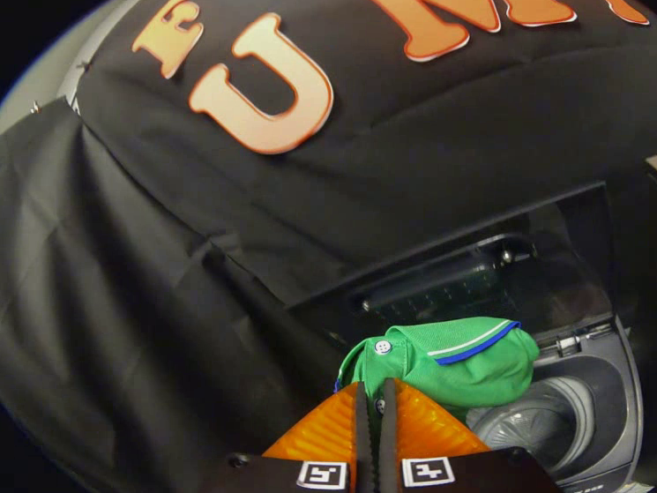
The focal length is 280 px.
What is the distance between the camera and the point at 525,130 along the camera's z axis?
39.4cm

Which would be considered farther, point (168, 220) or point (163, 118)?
point (168, 220)

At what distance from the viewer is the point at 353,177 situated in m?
0.596

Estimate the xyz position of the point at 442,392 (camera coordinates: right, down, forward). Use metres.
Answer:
(0.058, 0.090, 0.123)

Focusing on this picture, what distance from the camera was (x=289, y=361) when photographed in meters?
0.820

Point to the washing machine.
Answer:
(596,396)

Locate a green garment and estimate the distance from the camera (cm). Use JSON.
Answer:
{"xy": [459, 362], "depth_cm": 13.1}

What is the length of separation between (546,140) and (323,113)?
44.2cm

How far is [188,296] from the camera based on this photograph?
713 mm

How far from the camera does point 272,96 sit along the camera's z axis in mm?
498

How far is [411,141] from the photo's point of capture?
1.627 ft

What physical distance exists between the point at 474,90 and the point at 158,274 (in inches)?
34.60

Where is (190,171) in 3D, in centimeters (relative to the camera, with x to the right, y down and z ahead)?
(-39.2, -23.9, 70.2)

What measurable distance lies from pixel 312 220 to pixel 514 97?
56.5cm

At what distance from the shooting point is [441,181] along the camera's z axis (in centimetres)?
53.7

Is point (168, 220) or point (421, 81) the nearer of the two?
point (421, 81)

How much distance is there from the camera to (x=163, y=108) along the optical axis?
22.35 inches

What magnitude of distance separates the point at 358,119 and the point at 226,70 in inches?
13.01

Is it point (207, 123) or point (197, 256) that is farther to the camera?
point (197, 256)
